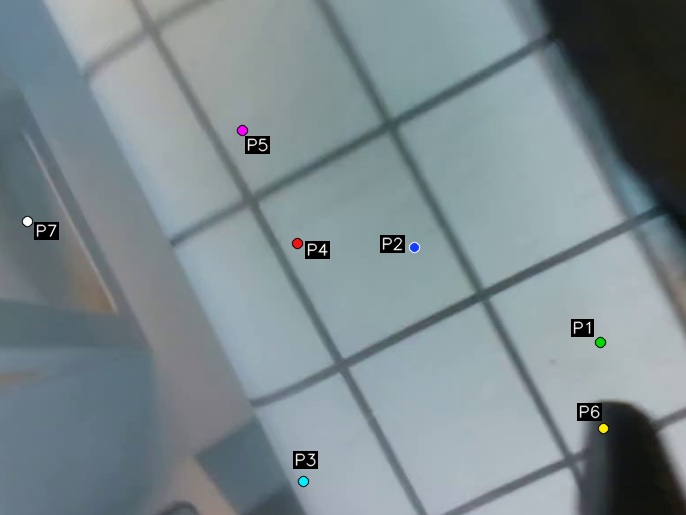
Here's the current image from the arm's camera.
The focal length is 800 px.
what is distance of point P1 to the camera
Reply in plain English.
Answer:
From the look of it, point P1 is 19.8 centimetres from the camera.
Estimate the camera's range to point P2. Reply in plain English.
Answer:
The range from the camera to point P2 is 20.5 centimetres.
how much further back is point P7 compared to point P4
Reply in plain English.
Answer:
How much farther point P7 is than point P4 from the camera: 20.6 centimetres.
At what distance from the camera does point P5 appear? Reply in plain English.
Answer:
From the viewpoint of this photo, point P5 is 20.9 centimetres away.
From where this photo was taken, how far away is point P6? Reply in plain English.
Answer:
The camera's distance to point P6 comes out to 9.9 centimetres.
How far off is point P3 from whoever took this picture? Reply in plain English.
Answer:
From where the picture was taken, point P3 is about 22.1 centimetres away.
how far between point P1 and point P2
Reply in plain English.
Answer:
The estimated distance from point P2 to point P1 is 5.3 centimetres.
